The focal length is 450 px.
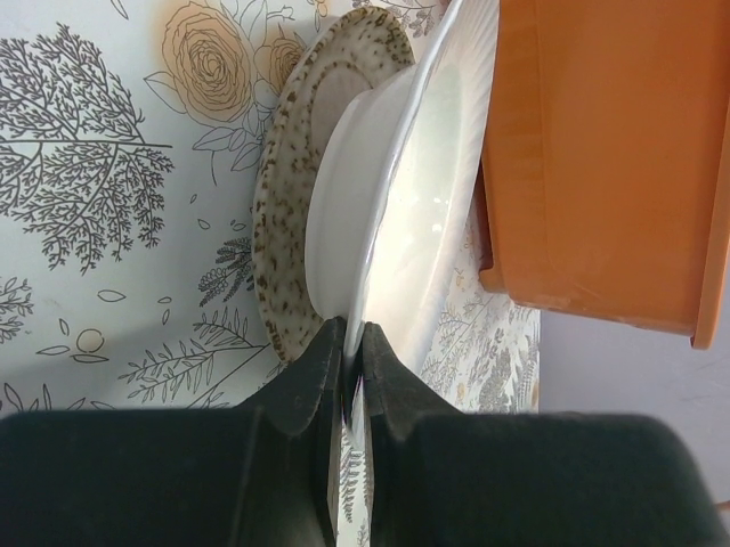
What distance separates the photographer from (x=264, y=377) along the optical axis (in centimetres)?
18.9

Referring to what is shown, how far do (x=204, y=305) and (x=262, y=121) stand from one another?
2.99 inches

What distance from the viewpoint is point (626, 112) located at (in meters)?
0.262

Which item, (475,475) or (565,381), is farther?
(565,381)

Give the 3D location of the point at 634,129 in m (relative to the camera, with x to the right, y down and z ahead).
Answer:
(0.166, -0.088, 0.263)

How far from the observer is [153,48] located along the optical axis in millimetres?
138

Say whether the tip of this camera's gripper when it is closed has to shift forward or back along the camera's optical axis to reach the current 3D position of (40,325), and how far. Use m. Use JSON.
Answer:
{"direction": "back", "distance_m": 0.031}

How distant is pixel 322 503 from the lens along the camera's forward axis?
0.087 meters

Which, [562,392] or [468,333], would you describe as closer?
[468,333]

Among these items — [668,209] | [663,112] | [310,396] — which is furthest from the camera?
[668,209]

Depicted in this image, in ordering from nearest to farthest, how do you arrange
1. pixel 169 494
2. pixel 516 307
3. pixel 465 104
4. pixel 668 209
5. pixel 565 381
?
pixel 169 494 → pixel 465 104 → pixel 668 209 → pixel 516 307 → pixel 565 381

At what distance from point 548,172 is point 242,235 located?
0.232 meters

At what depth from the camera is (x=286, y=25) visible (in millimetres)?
183

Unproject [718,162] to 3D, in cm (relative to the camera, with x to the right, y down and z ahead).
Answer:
(20.1, -6.4, 24.5)

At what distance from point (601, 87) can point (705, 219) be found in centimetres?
10.0

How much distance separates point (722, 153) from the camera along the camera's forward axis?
0.241 meters

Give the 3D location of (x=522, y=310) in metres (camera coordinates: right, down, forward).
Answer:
(0.202, 0.040, 0.541)

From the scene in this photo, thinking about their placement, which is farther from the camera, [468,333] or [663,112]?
[468,333]

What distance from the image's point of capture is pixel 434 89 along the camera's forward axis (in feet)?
0.637

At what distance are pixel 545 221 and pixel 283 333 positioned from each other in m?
0.232

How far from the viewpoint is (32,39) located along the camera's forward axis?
112mm

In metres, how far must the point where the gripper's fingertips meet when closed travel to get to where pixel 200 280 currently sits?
0.057

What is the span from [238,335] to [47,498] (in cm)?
14.8

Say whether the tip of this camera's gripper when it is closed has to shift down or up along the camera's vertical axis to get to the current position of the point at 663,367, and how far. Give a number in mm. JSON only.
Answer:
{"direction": "down", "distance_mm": 105}

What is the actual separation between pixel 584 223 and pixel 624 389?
0.445m

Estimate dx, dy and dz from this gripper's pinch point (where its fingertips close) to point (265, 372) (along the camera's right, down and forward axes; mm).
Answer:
(-37, 22, 40)

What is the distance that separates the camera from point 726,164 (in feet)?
0.797
